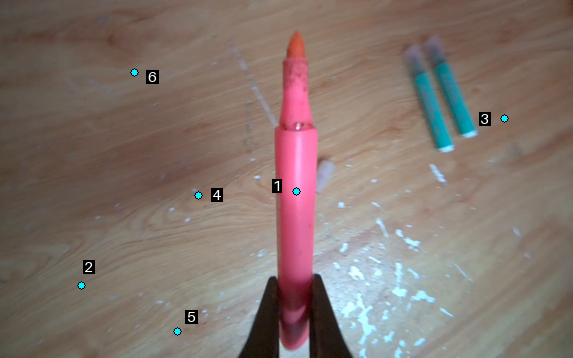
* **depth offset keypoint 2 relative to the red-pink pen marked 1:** 11.4cm
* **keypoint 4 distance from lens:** 20.6cm
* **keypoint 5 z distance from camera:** 19.1cm
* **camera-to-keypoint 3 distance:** 29.1cm
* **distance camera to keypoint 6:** 20.6cm
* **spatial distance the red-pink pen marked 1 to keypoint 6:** 23.7cm
